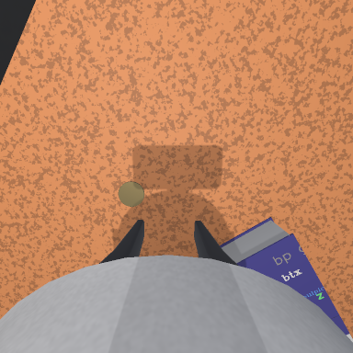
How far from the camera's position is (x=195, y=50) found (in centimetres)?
12.1

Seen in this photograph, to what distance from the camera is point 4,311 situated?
6.23 inches

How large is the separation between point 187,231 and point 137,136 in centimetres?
9.0

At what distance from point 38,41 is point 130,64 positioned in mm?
65

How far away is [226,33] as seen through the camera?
0.393 feet

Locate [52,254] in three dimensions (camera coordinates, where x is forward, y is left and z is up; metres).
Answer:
(0.148, 0.111, -0.070)

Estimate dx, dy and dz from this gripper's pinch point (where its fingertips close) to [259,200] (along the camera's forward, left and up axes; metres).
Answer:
(0.016, -0.074, 0.019)

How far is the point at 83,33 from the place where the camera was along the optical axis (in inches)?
4.59

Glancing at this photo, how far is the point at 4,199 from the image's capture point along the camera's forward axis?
137 mm

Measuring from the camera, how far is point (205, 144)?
13.4cm

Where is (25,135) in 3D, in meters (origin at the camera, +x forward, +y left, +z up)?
(0.128, 0.118, 0.031)

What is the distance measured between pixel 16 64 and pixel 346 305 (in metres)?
0.344

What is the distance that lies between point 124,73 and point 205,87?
0.060m

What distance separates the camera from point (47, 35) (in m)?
0.116

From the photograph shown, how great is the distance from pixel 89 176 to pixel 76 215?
3.6 cm

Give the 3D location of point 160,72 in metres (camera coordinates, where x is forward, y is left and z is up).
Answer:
(0.123, 0.012, 0.075)

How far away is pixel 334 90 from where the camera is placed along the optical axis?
0.424 ft

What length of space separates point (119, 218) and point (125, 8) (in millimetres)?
153

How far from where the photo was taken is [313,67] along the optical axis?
0.126m
